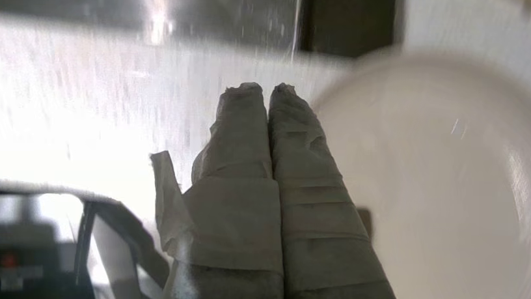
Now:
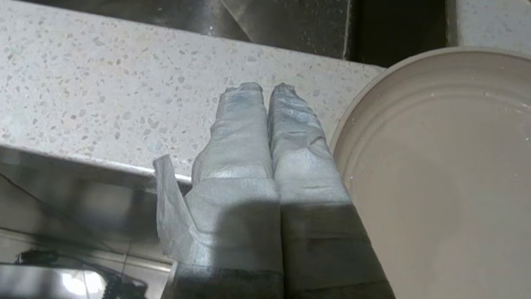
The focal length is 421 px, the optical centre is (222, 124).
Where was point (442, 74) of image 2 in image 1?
[384, 73]
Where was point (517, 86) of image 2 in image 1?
[452, 81]
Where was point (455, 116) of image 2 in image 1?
[393, 112]
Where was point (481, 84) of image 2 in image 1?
[419, 80]
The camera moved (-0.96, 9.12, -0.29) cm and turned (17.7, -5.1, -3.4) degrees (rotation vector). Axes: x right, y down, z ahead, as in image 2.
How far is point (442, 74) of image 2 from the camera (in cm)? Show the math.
In image 1: (384, 73)
Lens distortion: small
Without the rotation = (384, 73) rotated by (-17.7, 5.1, 3.4) degrees = (431, 216)
Shift in y = 216 − 74 = 142 px
Pixels from centre = 216 − 124 = 92 px
Depth = (focal length × move down − pixels from centre × move ahead) / shift = (421 × 9.12 − 92 × (-0.29)) / 142 = (3839.52 − (-26.68)) / 142 = 3866.2 / 142 = 27.2 cm
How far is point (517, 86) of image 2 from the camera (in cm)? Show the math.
In image 1: (452, 81)
Lens distortion: small
Without the rotation = (452, 81) rotated by (-17.7, 5.1, 3.4) degrees = (508, 230)
Shift in y = 230 − 86 = 144 px
Pixels from centre = 230 − 124 = 106 px
Depth = (focal length × move down − pixels from centre × move ahead) / shift = (421 × 9.12 − 106 × (-0.29)) / 144 = (3839.52 − (-30.74)) / 144 = 3870.26 / 144 = 26.9 cm
